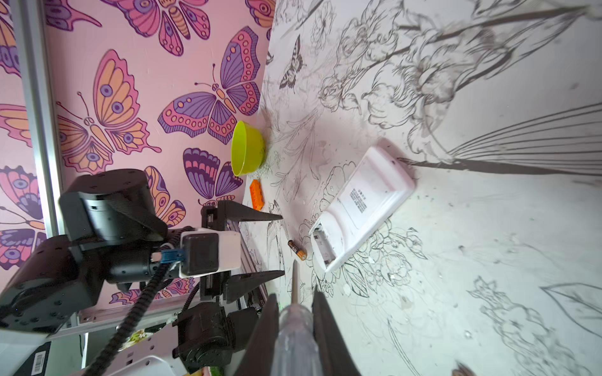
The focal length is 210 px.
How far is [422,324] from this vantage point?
180 mm

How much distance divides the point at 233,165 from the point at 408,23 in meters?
0.402

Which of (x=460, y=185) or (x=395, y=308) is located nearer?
(x=460, y=185)

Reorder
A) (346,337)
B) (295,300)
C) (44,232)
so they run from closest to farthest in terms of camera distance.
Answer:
1. (295,300)
2. (346,337)
3. (44,232)

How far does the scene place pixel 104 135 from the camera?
1.451ft

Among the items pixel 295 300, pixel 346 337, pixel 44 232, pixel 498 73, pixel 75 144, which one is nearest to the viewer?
pixel 295 300

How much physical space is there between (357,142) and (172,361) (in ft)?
1.295

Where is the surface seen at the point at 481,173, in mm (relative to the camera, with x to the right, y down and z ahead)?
(122, -10, 149)

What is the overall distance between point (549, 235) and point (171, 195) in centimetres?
64.5

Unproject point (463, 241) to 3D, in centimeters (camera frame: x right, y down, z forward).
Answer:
(11.5, 3.5, 15.7)

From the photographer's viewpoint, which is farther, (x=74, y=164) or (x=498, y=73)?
(x=74, y=164)

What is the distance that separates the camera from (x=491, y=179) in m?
0.145

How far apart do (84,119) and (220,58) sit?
30.1 centimetres

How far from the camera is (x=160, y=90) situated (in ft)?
1.497

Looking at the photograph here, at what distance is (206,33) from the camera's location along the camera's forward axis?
45.6cm

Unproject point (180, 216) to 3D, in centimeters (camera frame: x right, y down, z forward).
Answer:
(-33.5, 7.2, 58.9)

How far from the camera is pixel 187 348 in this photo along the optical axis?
327 millimetres

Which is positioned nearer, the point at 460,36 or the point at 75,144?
the point at 460,36

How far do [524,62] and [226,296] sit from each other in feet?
1.014

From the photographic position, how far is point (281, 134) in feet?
1.311

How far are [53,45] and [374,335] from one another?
0.647 m

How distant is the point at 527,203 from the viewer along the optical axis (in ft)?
0.428

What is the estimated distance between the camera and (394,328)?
201 mm
